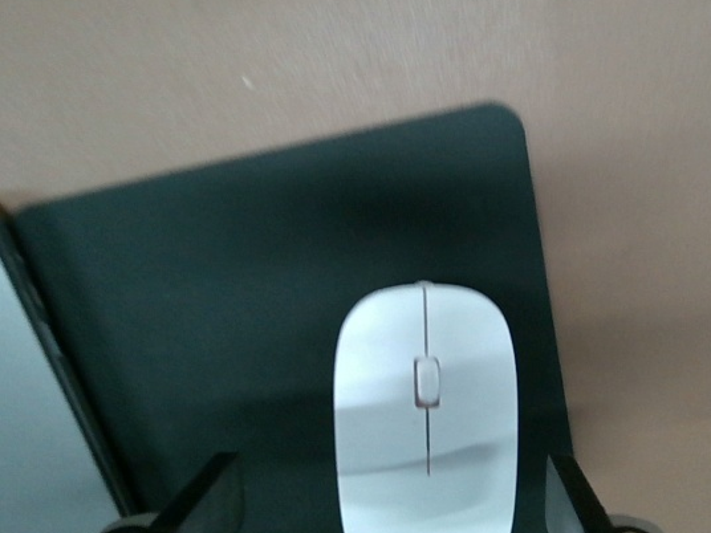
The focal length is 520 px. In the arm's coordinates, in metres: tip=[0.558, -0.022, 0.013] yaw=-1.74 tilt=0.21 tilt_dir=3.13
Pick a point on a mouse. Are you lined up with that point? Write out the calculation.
Mouse: at (425, 424)
Spot straight below the gripper: (396, 463)
Error right in the picture ≈ 0.010 m
Error up in the picture ≈ 0.013 m
Picture right, in the arm's axes = (cos(yaw), sin(yaw)) = (cos(-1.74), sin(-1.74)) = (-0.168, -0.986)
Picture up, in the arm's axes = (-sin(yaw), cos(yaw)) = (0.986, -0.168)
Move = error right × picture right + error up × picture up = 0.010 × (-0.168, -0.986) + 0.013 × (0.986, -0.168) = (0.011, -0.012) m
Target = tip + move = (0.558, -0.022) + (0.011, -0.012) = (0.569, -0.034) m
Distance to move = √(0.011² + (-0.012)²) = 0.016 m
Lined up (within 0.02 m)? 0.016 < 0.02, so yes
